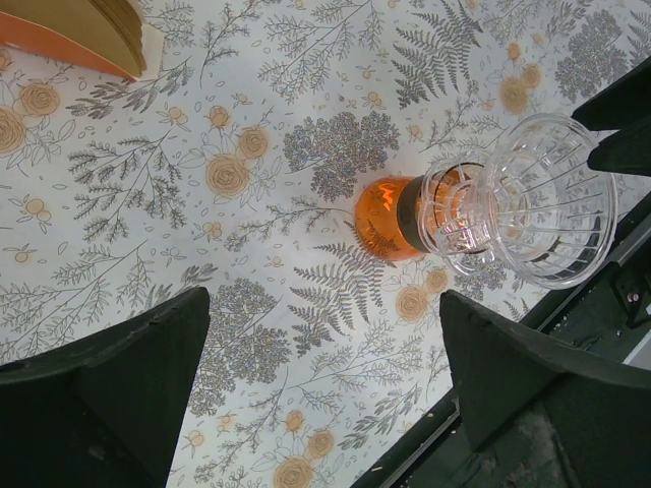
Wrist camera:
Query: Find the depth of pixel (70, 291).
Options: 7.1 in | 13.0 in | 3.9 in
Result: 13.0 in
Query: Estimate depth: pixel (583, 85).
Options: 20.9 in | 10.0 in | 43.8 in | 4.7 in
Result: 20.9 in
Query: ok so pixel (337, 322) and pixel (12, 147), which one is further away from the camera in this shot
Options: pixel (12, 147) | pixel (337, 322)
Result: pixel (337, 322)
